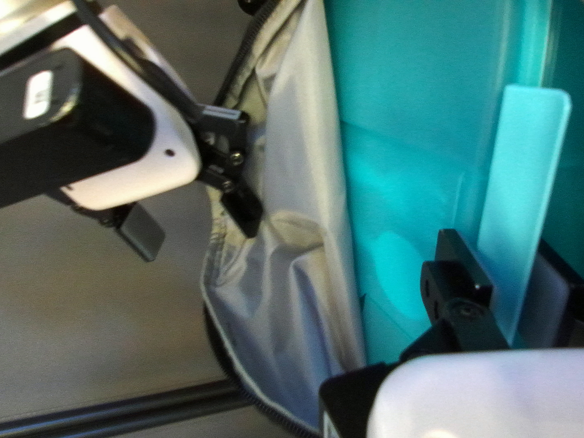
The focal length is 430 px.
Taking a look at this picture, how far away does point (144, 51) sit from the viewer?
23.5cm

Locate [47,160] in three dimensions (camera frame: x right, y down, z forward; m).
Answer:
(-0.091, -0.022, 0.165)

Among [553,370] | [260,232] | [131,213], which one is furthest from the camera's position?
[131,213]

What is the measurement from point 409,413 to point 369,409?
0.03m

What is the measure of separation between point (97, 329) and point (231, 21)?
1.951 ft

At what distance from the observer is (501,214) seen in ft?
0.46

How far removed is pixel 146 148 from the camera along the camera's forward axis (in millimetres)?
169

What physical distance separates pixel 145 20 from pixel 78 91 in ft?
2.38

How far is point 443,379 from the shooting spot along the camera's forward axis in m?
0.07

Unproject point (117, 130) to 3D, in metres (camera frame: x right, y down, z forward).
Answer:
(-0.062, -0.031, 0.157)

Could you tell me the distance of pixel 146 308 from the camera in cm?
66.9

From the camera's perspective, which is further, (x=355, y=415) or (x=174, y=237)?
(x=174, y=237)

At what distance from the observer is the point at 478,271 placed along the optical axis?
123 mm

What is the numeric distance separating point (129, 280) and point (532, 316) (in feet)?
2.06

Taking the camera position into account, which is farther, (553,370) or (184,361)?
(184,361)

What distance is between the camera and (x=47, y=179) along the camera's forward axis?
7.06 inches

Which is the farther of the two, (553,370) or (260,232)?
(260,232)

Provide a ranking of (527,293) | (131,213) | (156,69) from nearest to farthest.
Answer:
(527,293)
(156,69)
(131,213)

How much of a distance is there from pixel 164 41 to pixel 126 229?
0.56m

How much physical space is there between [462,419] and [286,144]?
0.652ft

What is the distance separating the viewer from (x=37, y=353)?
2.015 ft

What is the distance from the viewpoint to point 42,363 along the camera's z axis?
24.16 inches

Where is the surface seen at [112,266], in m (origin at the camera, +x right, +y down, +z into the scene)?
(-0.271, 0.072, 0.667)
